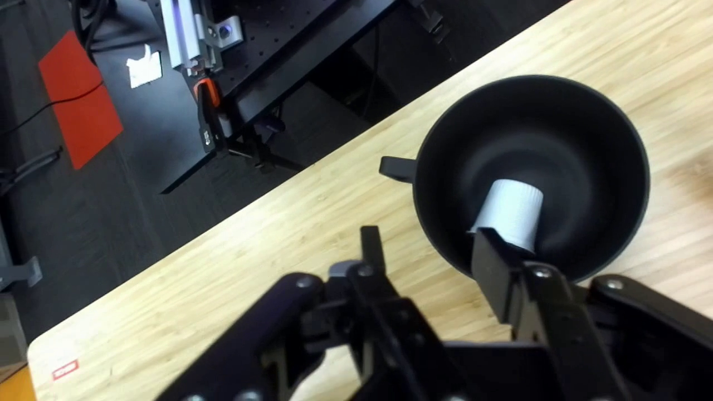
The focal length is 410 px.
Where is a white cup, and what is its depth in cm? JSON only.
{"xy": [512, 211], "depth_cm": 28.5}
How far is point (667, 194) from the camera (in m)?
0.285
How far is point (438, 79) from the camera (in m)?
1.206
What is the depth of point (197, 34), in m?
0.504
